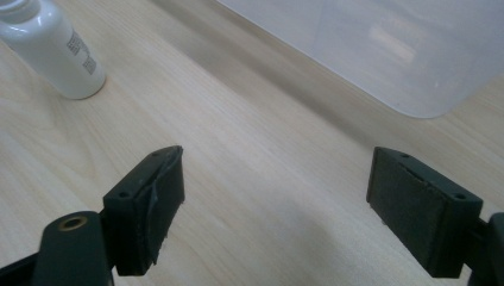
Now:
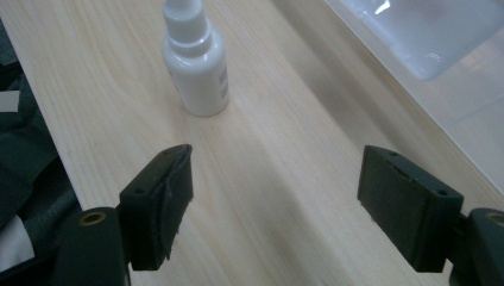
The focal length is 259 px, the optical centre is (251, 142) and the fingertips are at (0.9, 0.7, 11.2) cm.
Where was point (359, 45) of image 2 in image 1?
[226, 10]
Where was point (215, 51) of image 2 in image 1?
[49, 13]
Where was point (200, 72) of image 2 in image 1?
[39, 37]
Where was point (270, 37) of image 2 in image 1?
[142, 21]
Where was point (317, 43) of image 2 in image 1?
[187, 16]
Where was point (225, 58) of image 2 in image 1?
[67, 24]
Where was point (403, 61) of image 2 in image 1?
out of view
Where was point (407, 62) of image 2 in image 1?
out of view
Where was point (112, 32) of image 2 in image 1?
out of view
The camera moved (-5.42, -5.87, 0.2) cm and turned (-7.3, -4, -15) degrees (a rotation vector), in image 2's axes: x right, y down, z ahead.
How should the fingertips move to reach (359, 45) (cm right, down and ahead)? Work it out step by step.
Same point in image 1: (226, 10)
Lens distortion: small
With the camera's turn undone = (226, 10) rotated by (7.3, 4, 15) degrees = (285, -34)
Shift in y = -34 − 45 = -79 px
Pixels from centre = -34 − 142 = -176 px
Depth = (focal length × move down − pixels from centre × move ahead) / shift = (259 × (-5.87) − (-176) × 0.2) / (-79) = (-1520.33 − (-35.2)) / (-79) = -1485.13 / (-79) = 18.8 cm
Right of the camera = (x − centre x) × depth / focal length = (359 − 251) × 18.8 / 259 = 7.8 cm
Down from the camera = (y − centre y) × depth / focal length = (45 − 142) × 18.8 / 259 = -7.0 cm
Offset = (right, down, depth) − fingertips = (7.8, -7.0, 18.8) − (0.9, 0.7, 11.2) = (6.9, -7.7, 7.6) cm
Between the fingers? no
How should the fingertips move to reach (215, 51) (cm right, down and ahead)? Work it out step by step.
Same point in image 1: (49, 13)
Lens distortion: small
With the camera's turn undone = (49, 13) rotated by (7.3, 4, 15) degrees = (106, -73)
Shift in y = -73 − 51 = -124 px
Pixels from centre = -73 − 142 = -215 px
Depth = (focal length × move down − pixels from centre × move ahead) / shift = (259 × (-5.87) − (-215) × 0.2) / (-124) = (-1520.33 − (-43)) / (-124) = -1477.33 / (-124) = 11.9 cm
Right of the camera = (x − centre x) × depth / focal length = (215 − 251) × 11.9 / 259 = -1.7 cm
Down from the camera = (y − centre y) × depth / focal length = (51 − 142) × 11.9 / 259 = -4.2 cm
Offset = (right, down, depth) − fingertips = (-1.7, -4.2, 11.9) − (0.9, 0.7, 11.2) = (-2.6, -4.9, 0.7) cm
Between the fingers? no
